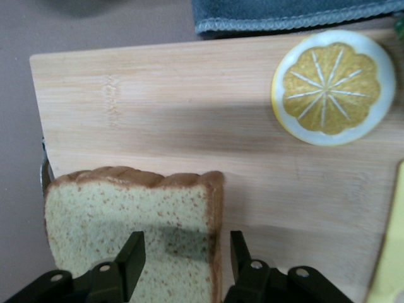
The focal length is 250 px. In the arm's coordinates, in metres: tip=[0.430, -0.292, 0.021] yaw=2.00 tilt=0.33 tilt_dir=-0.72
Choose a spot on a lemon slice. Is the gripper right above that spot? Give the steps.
Lemon slice: pixel (332, 87)
Where the gripper would land: (187, 241)
Offset right in the image ≈ 0.078 m
Offset up in the image ≈ 0.099 m
Image right, in the arm's axes = (cos(yaw), sin(yaw)) = (cos(2.00), sin(2.00)) = (-0.416, 0.909)
Image up, in the arm's axes = (-sin(yaw), cos(yaw)) = (-0.909, -0.416)
Move = offset right × image right + offset up × image up = 0.078 × (-0.416, 0.909) + 0.099 × (-0.909, -0.416) = (-0.122, 0.030) m
Target = tip + move = (0.430, -0.292) + (-0.122, 0.030) = (0.308, -0.262) m
Length of the move = √((-0.122)² + 0.030²) = 0.126 m
Lined up (within 0.02 m)? 0.126 ≥ 0.02, so no
